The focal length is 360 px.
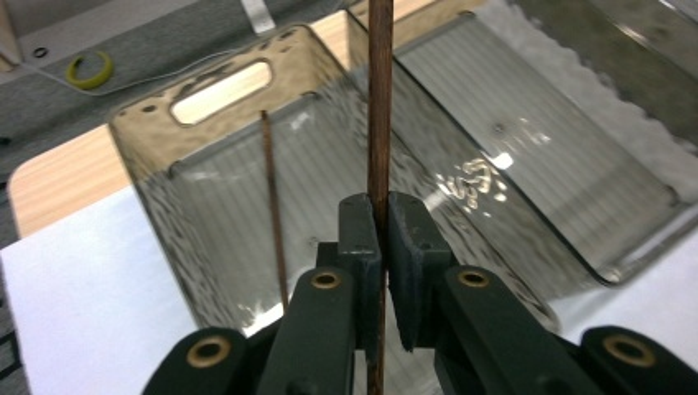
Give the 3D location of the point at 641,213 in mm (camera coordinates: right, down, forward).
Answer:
(226, 12, 274)

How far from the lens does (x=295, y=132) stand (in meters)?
0.314

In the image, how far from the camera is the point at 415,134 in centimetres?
27.8

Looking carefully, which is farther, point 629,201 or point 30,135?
point 30,135

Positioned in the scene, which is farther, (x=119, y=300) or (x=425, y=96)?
(x=119, y=300)

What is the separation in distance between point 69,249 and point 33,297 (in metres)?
0.040

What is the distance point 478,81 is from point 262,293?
0.868 feet

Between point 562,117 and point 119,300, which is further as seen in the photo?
point 562,117

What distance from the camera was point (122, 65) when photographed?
1.261m

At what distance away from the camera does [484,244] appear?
7.82 inches

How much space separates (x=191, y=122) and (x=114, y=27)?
1432 mm

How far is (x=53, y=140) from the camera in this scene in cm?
113.2

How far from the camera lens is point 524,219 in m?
0.214

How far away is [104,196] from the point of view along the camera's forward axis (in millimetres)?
321

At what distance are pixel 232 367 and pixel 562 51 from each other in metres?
0.350

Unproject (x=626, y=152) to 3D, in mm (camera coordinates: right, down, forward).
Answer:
(231, -38, 295)

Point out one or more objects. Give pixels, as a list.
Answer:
- dark wooden chopstick [379,99]

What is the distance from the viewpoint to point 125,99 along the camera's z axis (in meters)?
1.195
